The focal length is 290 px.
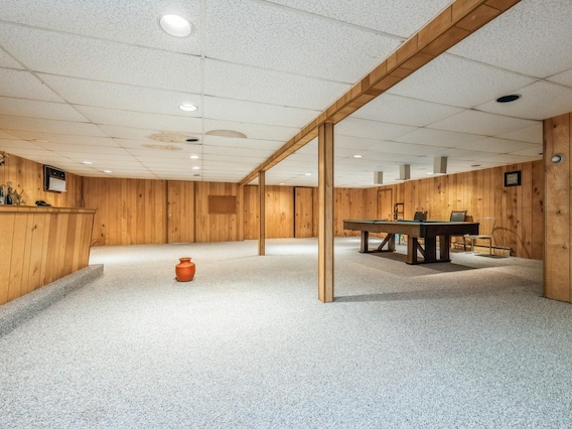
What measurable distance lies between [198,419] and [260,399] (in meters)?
0.32

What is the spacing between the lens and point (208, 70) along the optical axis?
94.2 inches

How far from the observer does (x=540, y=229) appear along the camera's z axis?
6.17m

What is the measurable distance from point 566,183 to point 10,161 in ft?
29.6

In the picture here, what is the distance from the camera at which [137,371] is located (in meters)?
1.87

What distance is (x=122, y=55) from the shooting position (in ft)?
7.10

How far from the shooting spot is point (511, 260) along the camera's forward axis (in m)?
6.08

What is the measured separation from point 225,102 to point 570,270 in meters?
4.27

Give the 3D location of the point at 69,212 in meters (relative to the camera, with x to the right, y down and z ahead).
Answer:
(-2.86, -0.02, 3.96)

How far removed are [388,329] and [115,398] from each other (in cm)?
198

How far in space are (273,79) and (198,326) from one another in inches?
88.5

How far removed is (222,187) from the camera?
10659mm

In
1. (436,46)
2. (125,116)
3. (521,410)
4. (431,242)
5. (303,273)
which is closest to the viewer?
(521,410)

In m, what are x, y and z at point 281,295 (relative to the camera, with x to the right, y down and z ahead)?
(-0.05, 0.98, 3.52)

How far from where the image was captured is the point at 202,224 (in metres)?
10.4

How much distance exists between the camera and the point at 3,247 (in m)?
2.69

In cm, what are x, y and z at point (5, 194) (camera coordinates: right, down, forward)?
(-337, -24, 362)

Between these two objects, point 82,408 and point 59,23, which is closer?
point 82,408

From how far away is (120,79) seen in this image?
255 centimetres

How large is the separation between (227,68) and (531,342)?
10.4 ft

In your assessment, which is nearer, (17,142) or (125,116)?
(125,116)

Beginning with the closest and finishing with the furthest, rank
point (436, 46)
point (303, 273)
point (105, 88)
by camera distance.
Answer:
1. point (436, 46)
2. point (105, 88)
3. point (303, 273)

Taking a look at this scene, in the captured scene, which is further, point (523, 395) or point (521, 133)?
point (521, 133)
